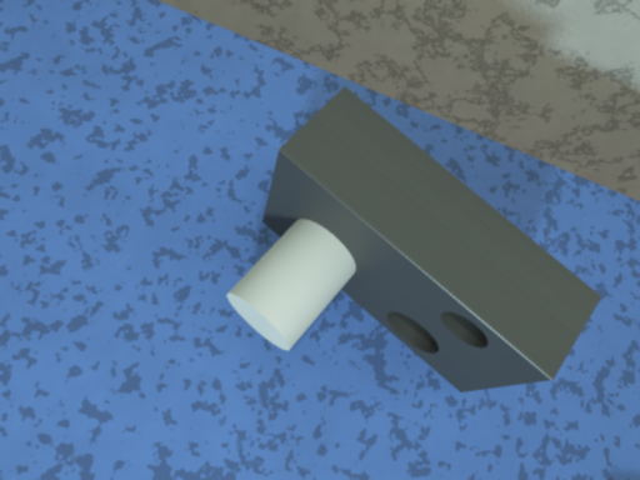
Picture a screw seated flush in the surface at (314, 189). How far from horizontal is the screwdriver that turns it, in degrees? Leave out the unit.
1

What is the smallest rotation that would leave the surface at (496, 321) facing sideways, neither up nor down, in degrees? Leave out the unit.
89

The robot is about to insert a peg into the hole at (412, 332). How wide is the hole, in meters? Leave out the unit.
0.04

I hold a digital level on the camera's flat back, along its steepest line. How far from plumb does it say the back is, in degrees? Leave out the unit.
68

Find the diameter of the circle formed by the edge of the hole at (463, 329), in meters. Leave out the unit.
0.03

